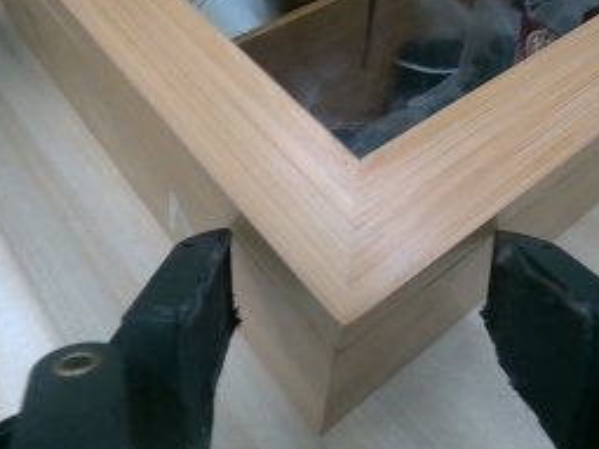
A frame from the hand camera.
Estimate how far pixel (81, 248) lies from pixel (597, 29) in the physical scene. Answer in centimeters.
Answer:
17.2
What distance separates pixel (165, 109) from the camera in centimeters?
Answer:
10.3
Distance from camera: which is greater, pixel (372, 412) or pixel (160, 346)?
Answer:
pixel (372, 412)
How far is pixel (372, 412) away from pixel (522, 262) in centimeters?
Answer:
9.0
What is the distance between the camera and pixel (522, 262) in centimeters?
Answer:
8.0
Could you tell me how far apart pixel (165, 109) and pixel (160, 346) really are in centimeters?
Answer:
5.4
